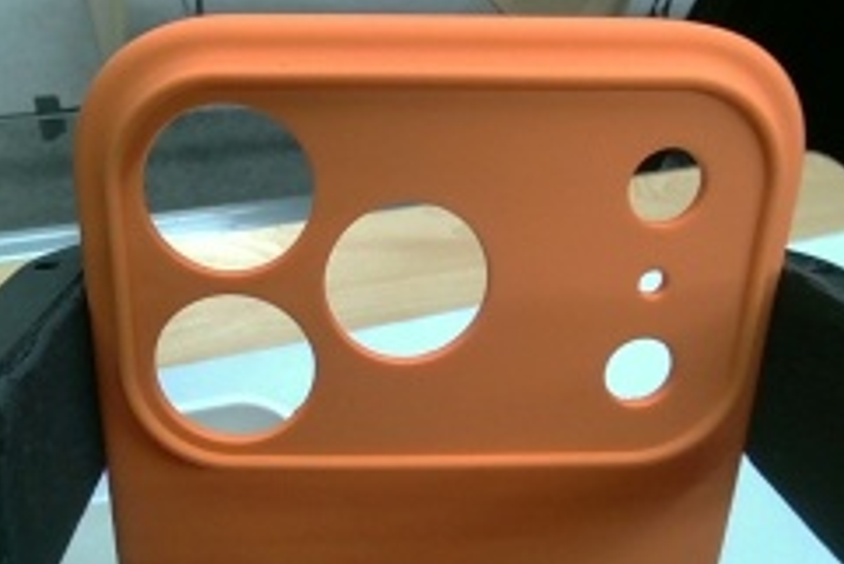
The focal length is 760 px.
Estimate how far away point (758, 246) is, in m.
0.074
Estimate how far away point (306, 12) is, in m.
2.033
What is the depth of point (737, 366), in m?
0.078
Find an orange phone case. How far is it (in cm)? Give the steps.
Location: (450, 541)
Edge pixels: (96, 355), (758, 355)
Span in pixels = 758 - 96 = 662 px
Physical span ≈ 6.7 cm
Distance = focal length * physical span / span in pixels = 760 * 6.7 / 662 = 7.7 cm
